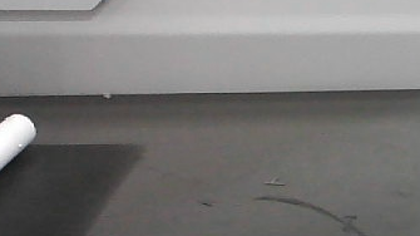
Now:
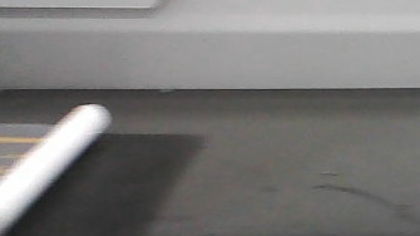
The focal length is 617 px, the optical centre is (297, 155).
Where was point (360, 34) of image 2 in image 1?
[308, 36]
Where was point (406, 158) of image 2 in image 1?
[353, 166]
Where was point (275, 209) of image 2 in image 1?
[211, 225]
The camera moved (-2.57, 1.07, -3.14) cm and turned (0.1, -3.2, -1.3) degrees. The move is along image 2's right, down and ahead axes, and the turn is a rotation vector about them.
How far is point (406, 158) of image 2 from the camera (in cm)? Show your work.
Match in image 1: (353, 166)
Lens distortion: small
Corrected for the turn = (353, 166) rotated by (-0.1, 3.2, 1.3) degrees = (388, 169)
Disparity in x = 388 - 406 = -18 px
Pixels from centre = 388 - 297 = 91 px
Depth = (focal length · move right - pixels from centre · move ahead) / disparity = (617 · (-2.57) - 91 · (-3.14)) / (-18) = (-1585.69 - (-285.74)) / (-18) = -1299.95 / (-18) = 72.2 cm
